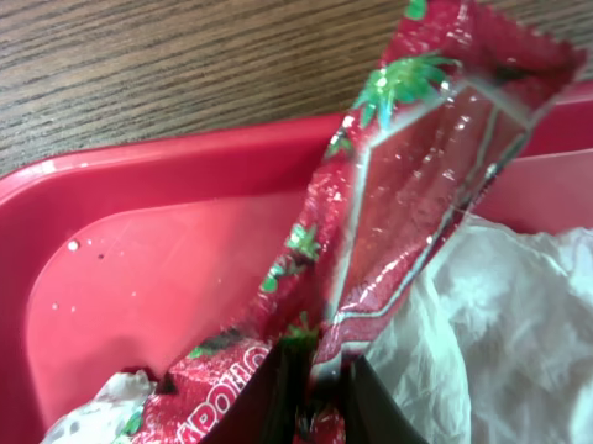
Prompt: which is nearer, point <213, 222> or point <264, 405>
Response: Point <264, 405>.

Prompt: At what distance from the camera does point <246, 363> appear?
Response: 8.6 cm.

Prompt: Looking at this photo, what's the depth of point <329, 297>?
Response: 8.1 cm.

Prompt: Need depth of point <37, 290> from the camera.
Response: 10.0 cm.

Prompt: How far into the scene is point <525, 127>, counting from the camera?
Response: 7.4 cm.

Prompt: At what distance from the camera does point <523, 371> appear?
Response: 8.7 cm.

